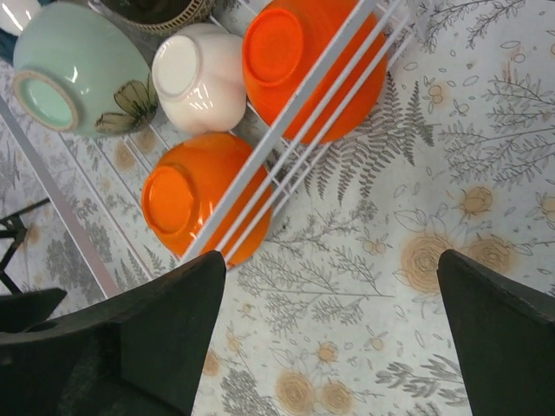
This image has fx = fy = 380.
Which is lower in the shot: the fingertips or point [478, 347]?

point [478, 347]

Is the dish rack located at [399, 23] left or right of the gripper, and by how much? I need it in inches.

right: 2.0

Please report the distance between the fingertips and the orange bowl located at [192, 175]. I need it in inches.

6.7

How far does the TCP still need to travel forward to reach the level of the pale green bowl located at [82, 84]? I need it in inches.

7.3

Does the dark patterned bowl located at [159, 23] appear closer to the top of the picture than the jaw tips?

yes

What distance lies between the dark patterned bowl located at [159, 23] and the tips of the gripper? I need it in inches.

10.7

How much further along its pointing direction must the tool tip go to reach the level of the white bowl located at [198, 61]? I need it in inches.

7.5

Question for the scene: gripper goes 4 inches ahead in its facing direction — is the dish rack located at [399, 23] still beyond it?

yes

